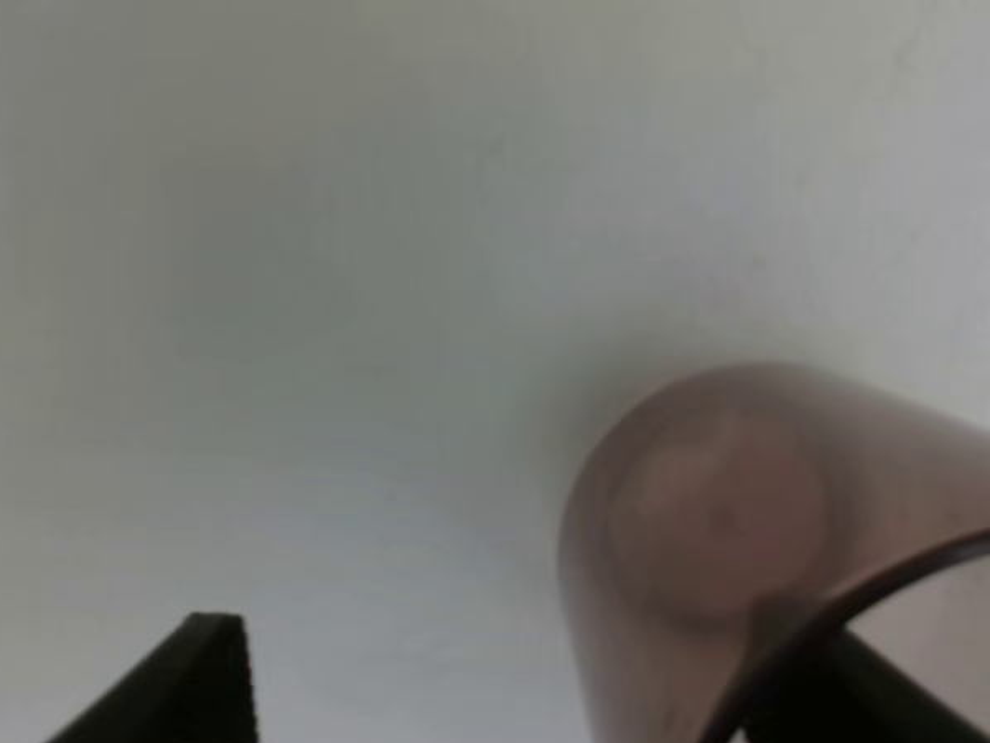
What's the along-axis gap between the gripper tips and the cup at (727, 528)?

4.0 centimetres

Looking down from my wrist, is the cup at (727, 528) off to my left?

no

